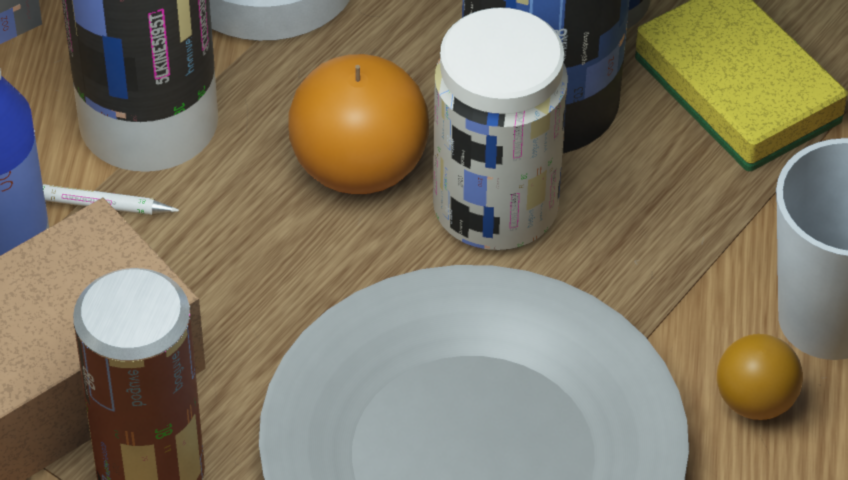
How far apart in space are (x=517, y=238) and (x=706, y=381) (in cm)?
12.5

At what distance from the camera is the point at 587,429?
1376 millimetres

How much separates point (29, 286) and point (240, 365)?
118mm

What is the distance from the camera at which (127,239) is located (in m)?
1.38

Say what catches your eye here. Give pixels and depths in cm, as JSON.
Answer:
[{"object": "ball", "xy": [759, 376], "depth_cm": 135.7}, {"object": "jar", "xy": [499, 128], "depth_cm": 137.2}]

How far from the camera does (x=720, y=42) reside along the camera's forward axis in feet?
4.97

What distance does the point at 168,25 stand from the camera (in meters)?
1.41

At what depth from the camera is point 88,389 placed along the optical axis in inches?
50.45

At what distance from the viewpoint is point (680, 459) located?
134.4cm

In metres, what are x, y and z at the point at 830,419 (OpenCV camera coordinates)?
(0.204, 0.090, 1.388)

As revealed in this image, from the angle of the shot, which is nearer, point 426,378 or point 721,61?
point 426,378

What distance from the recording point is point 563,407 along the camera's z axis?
1385 millimetres

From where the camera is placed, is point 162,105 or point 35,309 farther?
point 162,105

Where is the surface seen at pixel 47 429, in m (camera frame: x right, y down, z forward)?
(-0.183, 0.092, 1.343)

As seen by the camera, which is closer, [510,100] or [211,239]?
[510,100]

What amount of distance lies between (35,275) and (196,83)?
0.15m

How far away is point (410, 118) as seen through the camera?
143.8 cm

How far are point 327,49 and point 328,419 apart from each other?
25.9 cm
